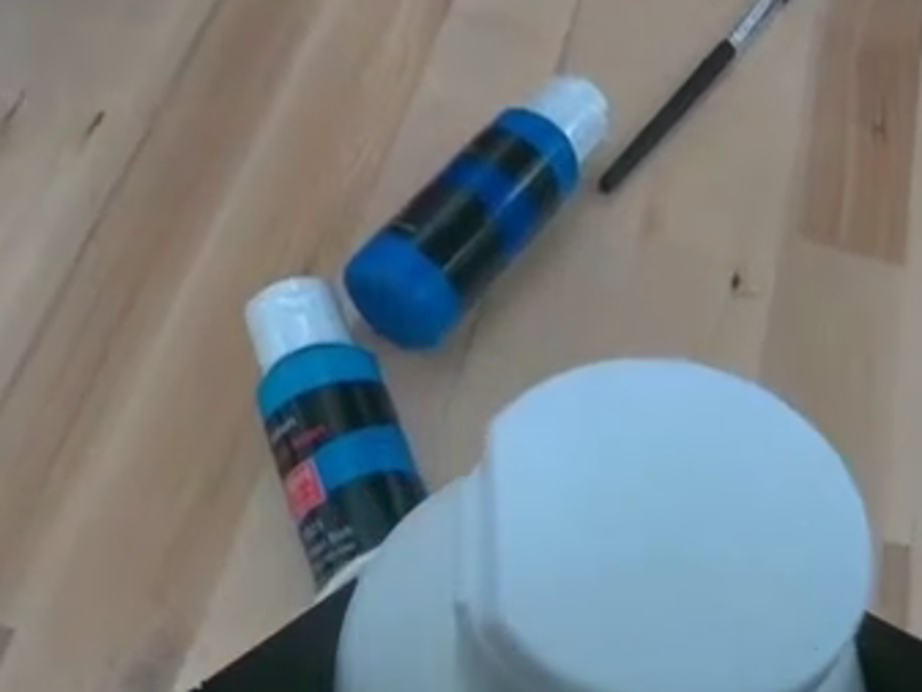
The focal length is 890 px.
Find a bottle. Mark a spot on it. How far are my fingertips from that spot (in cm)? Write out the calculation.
Where the fingertips would meet: at (599, 606), depth ~ 11.0 cm
Bottle: at (422, 269), depth ~ 23.3 cm
Forward = object depth - fingertip depth = 23.3 - 11.0 = 12.3 cm
Right of the fingertips ~ -3.5 cm
Down from the fingertips ~ -6.7 cm
Distance = sqrt(forward**2 + right**2 + down**2) = sqrt(12.3**2 + (-3.5)**2 + (-6.7)**2) = 14.4 cm
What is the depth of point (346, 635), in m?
0.085
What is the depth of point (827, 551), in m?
0.064
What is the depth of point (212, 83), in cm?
27.9
